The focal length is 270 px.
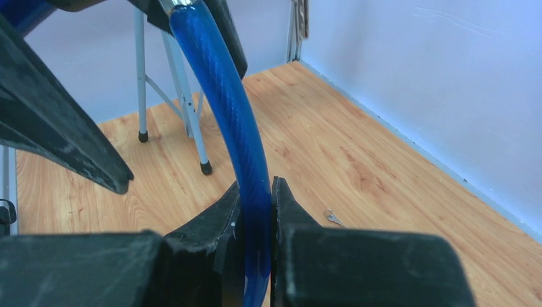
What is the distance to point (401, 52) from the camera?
56.4 cm

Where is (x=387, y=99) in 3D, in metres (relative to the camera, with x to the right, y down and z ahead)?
(0.278, -0.122, 0.636)

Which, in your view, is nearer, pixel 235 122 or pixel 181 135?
pixel 235 122

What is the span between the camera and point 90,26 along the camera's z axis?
1.750 feet

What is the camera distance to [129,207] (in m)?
0.468

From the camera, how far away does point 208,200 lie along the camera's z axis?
48.2 centimetres

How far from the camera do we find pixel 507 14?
40.1cm

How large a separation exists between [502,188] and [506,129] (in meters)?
0.116

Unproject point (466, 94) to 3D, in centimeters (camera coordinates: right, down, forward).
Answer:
(35.6, -10.4, 48.8)

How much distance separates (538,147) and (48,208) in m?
0.806

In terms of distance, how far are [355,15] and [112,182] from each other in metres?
0.678

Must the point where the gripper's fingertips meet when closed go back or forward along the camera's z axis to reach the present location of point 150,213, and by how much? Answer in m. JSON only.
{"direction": "forward", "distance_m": 0.312}

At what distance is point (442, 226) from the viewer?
46.2 cm

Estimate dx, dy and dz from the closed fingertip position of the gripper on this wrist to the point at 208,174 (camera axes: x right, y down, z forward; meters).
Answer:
(-0.108, 0.024, 0.370)

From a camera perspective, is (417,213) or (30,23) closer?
(30,23)

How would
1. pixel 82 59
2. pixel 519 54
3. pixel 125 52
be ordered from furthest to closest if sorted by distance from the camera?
pixel 125 52 > pixel 82 59 > pixel 519 54

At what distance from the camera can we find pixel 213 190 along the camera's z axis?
49.7cm

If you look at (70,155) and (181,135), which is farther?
(181,135)

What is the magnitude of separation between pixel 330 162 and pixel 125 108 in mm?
506

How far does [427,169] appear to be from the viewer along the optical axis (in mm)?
546

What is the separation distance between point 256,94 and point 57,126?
2.120ft

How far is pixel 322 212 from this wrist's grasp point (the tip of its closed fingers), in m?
0.351

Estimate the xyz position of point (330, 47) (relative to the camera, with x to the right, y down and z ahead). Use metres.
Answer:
(0.166, -0.281, 0.732)

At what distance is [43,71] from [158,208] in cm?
44.2

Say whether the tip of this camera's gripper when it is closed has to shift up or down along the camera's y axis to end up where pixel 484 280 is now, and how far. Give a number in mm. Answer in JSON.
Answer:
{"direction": "down", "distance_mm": 173}

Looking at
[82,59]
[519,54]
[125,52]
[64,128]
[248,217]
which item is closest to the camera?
[64,128]

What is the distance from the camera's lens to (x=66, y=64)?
1.809 feet
